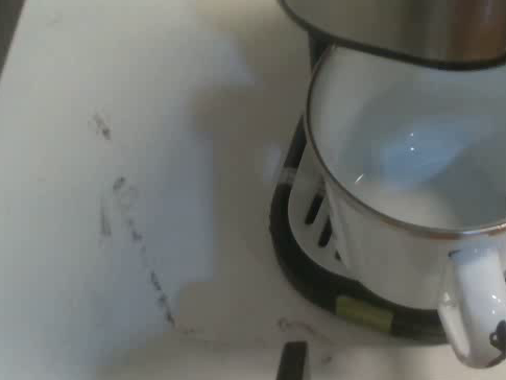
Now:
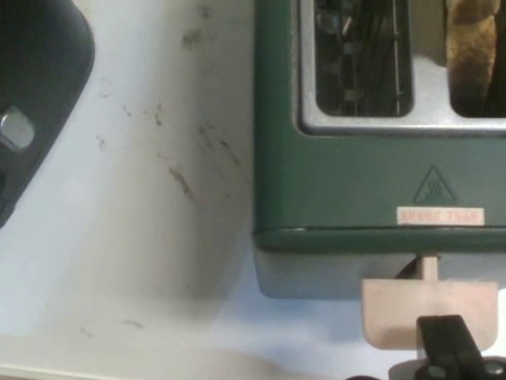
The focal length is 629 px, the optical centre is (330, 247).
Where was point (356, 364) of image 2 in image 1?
out of view
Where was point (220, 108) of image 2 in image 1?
out of view
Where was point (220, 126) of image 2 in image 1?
out of view
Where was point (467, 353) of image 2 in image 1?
on the gripper
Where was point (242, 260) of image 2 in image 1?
out of view
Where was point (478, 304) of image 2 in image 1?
out of view
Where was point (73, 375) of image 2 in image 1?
out of view
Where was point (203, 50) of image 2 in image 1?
out of view
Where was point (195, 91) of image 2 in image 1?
out of view
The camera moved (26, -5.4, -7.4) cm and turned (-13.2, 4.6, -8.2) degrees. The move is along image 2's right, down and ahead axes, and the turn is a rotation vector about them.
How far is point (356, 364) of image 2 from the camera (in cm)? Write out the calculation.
In image 1: out of view, so can't triangulate
Depth ≈ 36.0 cm
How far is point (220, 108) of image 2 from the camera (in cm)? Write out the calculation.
In image 1: out of view, so can't triangulate
Depth ≈ 38.3 cm
